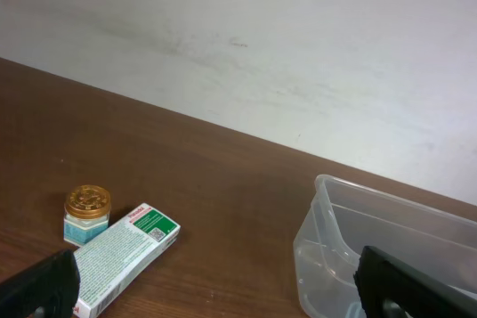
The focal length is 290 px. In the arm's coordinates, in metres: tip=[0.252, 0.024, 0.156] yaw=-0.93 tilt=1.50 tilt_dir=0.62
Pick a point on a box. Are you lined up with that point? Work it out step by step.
Box: pixel (114, 257)
Spot straight below the gripper: below the image
Gap right in the image ≈ -0.054 m
Gap up in the image ≈ 0.106 m
Image right, in the arm's axes = (cos(yaw), sin(yaw)) = (cos(-0.93), sin(-0.93)) = (0.598, -0.802)
Image up, in the arm's axes = (-sin(yaw), cos(yaw)) = (0.802, 0.598)
Move = gap right * image right + gap up * image up = -0.054 * (0.598, -0.802) + 0.106 * (0.802, 0.598) = (0.053, 0.107) m
Goal = tip + move = (0.252, 0.024) + (0.053, 0.107) = (0.305, 0.131) m
Distance to move = sqrt(0.053^2 + 0.107^2) = 0.119 m
Lined up (within 0.02 m)? 0.119 >= 0.02, so no
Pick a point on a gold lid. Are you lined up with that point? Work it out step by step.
Gold lid: pixel (88, 200)
Spot straight below the gripper: below the image
Gap right in the image ≈ -0.091 m
Gap up in the image ≈ 0.145 m
Image right, in the arm's axes = (cos(yaw), sin(yaw)) = (cos(-0.93), sin(-0.93)) = (0.598, -0.802)
Image up, in the arm's axes = (-sin(yaw), cos(yaw)) = (0.802, 0.598)
Move = gap right * image right + gap up * image up = -0.091 * (0.598, -0.802) + 0.145 * (0.802, 0.598) = (0.062, 0.160) m
Goal = tip + move = (0.252, 0.024) + (0.062, 0.160) = (0.314, 0.184) m
Distance to move = sqrt(0.062^2 + 0.160^2) = 0.172 m
Lined up (within 0.02 m)? 0.172 >= 0.02, so no
